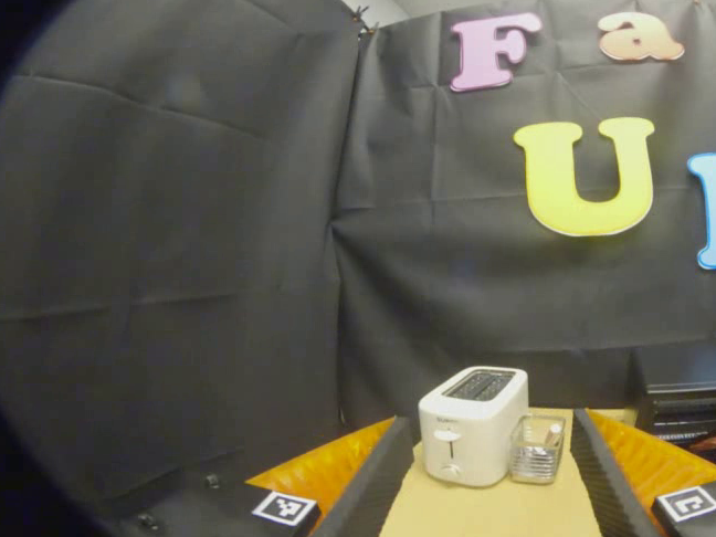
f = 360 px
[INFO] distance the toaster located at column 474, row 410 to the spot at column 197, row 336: 54 centimeters
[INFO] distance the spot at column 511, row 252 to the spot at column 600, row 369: 38 centimeters
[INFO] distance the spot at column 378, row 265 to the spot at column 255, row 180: 40 centimeters
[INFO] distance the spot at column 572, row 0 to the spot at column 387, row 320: 126 centimeters
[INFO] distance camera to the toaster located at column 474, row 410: 45 centimeters
